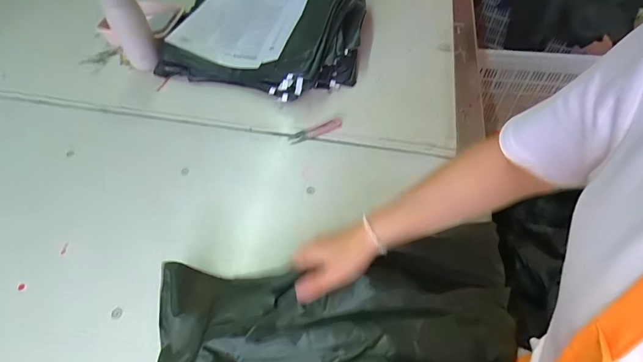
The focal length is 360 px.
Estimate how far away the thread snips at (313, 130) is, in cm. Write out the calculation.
Edges: (289, 141), (342, 120)
Real span ≈ 10.5 cm
Span in the image = √((342 − 289)² + (141 − 120)²) = 57 px
Distance = focal length × real span ÷ span in the image = 360 × 10.5 ÷ 57 = 66.3 cm
